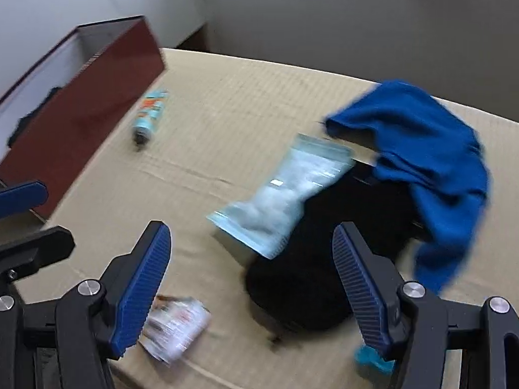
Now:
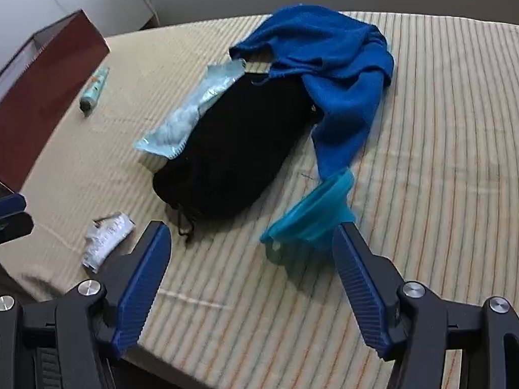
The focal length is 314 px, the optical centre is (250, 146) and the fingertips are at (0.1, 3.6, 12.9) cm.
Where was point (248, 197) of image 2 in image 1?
[344, 311]
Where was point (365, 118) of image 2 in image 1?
[466, 247]
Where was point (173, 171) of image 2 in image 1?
[273, 277]
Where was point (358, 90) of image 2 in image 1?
[465, 216]
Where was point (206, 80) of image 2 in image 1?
[299, 154]
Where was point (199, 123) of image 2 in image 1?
[302, 220]
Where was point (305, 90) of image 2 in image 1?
[412, 201]
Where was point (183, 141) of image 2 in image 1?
[281, 236]
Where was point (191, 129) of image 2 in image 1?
[291, 224]
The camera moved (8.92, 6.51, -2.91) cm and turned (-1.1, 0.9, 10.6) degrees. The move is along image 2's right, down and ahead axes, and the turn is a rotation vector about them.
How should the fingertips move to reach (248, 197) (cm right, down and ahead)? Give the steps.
In image 1: (344, 311)
Lens distortion: too large to triangulate
Depth by eye ≈ 22.4 cm
Right of the camera = (x − centre x) × depth ÷ focal length = (248 − 250) × 22.4 ÷ 314 = -0.1 cm
Down from the camera = (y − centre y) × depth ÷ focal length = (197 − 146) × 22.4 ÷ 314 = 3.6 cm
Offset = (right, down, depth) − fingertips = (-0.1, 3.6, 22.4) − (0.1, 3.6, 12.9) = (-0.2, 0.0, 9.5) cm
Would the fingertips close on that exact spot? no
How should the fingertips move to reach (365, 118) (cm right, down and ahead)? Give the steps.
In image 1: (466, 247)
Lens distortion: too large to triangulate
Depth by eye ≈ 22.6 cm
Right of the camera ≈ 8.8 cm
Down from the camera ≈ -2.2 cm
Offset = (right, down, depth) − fingertips = (8.8, -2.2, 22.6) − (0.1, 3.6, 12.9) = (8.7, -5.8, 9.7) cm
Would the fingertips close on that exact spot? no
